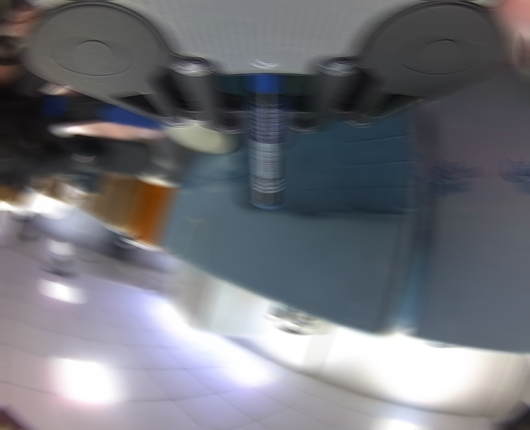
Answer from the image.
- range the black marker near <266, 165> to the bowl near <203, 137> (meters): 0.3
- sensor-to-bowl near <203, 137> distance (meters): 0.4
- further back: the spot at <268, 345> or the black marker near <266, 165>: spot at <268, 345>
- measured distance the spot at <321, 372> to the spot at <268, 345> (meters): 1.1
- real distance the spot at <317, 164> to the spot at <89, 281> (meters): 5.8
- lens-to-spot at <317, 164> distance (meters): 0.2
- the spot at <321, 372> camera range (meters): 3.2
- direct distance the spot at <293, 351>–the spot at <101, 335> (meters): 3.0
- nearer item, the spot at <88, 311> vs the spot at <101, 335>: spot at <101, 335>
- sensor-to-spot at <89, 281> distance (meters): 4.2
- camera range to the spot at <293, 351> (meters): 3.6
